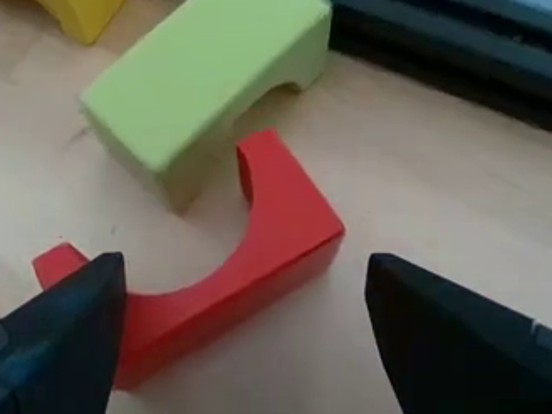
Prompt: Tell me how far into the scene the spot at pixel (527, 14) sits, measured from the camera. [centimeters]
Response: 14.4 cm

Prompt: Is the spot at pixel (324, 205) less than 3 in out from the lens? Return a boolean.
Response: false

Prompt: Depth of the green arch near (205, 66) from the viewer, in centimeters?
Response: 12.5 cm

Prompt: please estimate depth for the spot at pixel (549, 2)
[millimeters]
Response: 162 mm

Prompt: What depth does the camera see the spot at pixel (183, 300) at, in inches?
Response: 4.3 in

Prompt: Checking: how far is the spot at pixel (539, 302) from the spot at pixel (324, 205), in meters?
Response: 0.059 m

